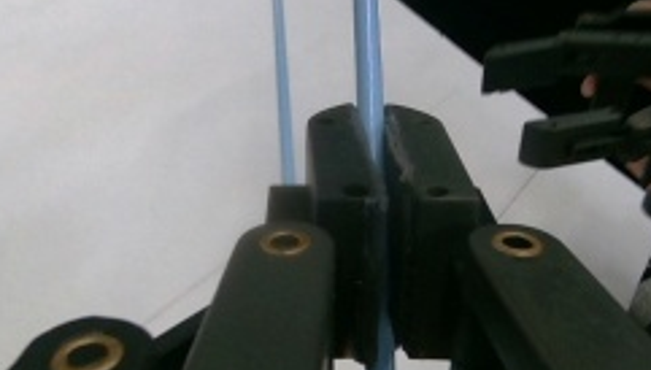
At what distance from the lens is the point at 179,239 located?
0.990ft

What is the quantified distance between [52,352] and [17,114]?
290 millimetres

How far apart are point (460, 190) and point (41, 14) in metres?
0.359

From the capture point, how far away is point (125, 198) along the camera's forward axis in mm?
305

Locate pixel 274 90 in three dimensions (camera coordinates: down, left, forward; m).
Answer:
(-0.064, 0.035, 0.406)

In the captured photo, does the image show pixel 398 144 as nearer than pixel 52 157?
Yes

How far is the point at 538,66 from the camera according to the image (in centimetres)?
29.6

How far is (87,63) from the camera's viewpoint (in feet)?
1.167

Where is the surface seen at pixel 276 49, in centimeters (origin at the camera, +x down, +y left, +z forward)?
(-9.9, 3.6, 43.6)

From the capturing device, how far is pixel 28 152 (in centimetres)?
30.1

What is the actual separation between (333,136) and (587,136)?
19.2 cm

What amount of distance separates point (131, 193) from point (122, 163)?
2.0cm

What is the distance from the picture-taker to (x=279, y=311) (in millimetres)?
65

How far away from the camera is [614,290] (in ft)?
1.318

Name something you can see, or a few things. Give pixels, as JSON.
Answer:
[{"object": "wire", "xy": [368, 47]}]

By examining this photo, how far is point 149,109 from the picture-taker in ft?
1.153

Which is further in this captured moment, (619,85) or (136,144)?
(136,144)
